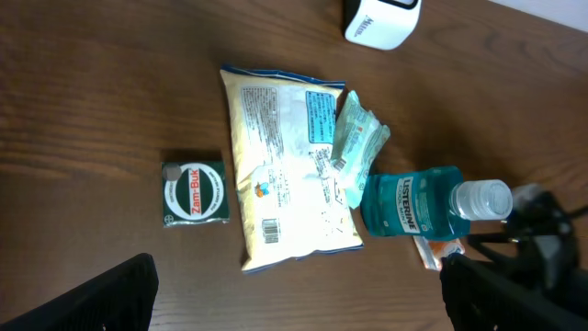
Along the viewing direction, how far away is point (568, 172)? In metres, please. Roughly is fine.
About 0.55 metres
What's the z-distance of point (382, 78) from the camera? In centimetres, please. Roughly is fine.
About 43 centimetres
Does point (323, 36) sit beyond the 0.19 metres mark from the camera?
Yep
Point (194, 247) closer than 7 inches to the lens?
Nope
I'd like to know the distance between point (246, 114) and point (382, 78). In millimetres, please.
About 229 millimetres
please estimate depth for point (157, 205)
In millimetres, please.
About 301 millimetres
